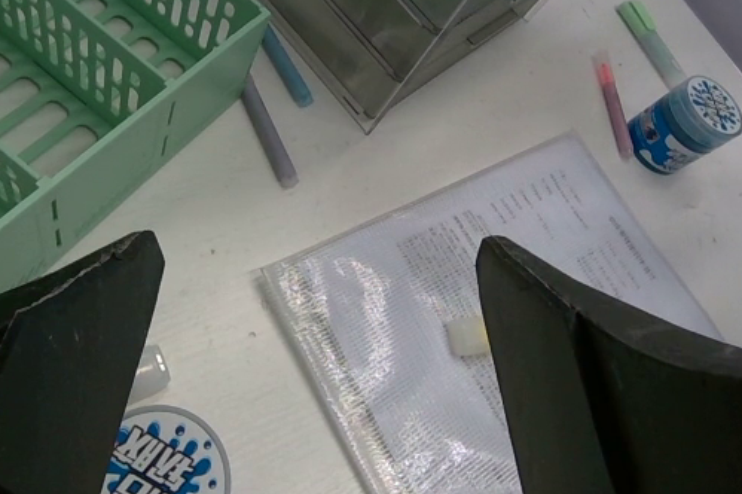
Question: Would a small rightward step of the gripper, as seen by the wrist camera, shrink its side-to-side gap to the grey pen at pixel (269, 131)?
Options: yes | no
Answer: no

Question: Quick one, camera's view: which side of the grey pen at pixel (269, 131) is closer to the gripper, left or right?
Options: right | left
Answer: right

